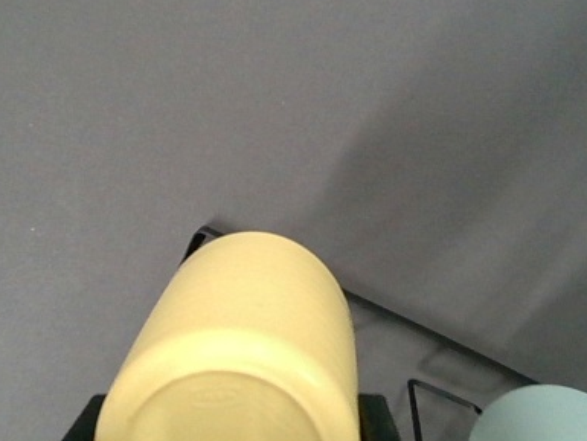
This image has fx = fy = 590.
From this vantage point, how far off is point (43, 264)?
That's 33.2cm.
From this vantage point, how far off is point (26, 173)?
That's 32.4cm.
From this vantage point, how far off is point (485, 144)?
That's 32.3cm.
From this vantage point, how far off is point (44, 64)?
That's 31.4cm.
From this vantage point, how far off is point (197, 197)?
That's 32.7cm.
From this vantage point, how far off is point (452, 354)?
That's 34.1cm.
